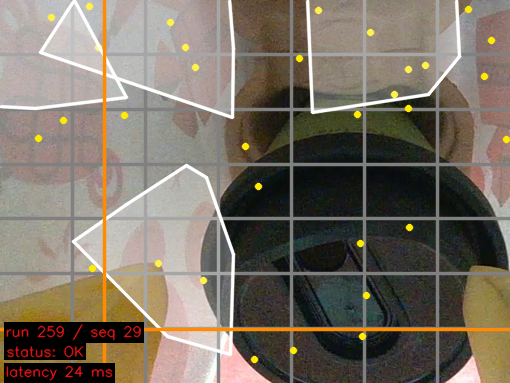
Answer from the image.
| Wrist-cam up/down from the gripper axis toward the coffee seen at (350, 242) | Up. |
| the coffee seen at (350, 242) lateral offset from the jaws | 0.7 centimetres right. |
